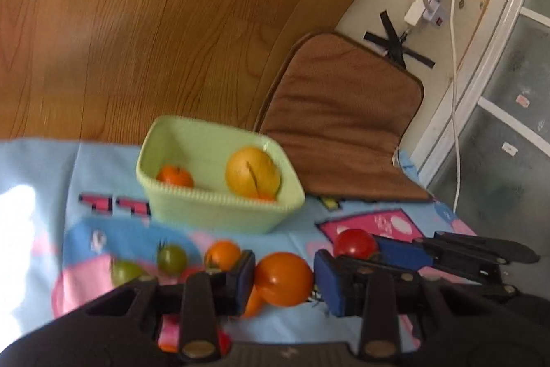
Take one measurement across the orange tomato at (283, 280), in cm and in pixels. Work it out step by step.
Physical span ≈ 2.7 cm
Opposite edges: (281, 307), (286, 252)
Apparent span = √((286 - 281)² + (307 - 252)²) = 55 px
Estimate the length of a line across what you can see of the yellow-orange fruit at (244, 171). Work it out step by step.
Physical span ≈ 6.4 cm
Opposite edges: (225, 168), (281, 177)
Apparent span = √((281 - 225)² + (177 - 168)²) = 57 px
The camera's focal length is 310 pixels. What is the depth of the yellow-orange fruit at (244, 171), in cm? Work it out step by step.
Depth = focal length · physical span / apparent span = 310 · 6.4 / 57 = 34.8 cm
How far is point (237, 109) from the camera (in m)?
0.485
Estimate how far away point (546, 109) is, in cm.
49.1
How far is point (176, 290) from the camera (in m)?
0.093
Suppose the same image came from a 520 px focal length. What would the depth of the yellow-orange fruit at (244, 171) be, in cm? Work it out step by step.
Depth = focal length · physical span / apparent span = 520 · 6.4 / 57 = 58.4 cm
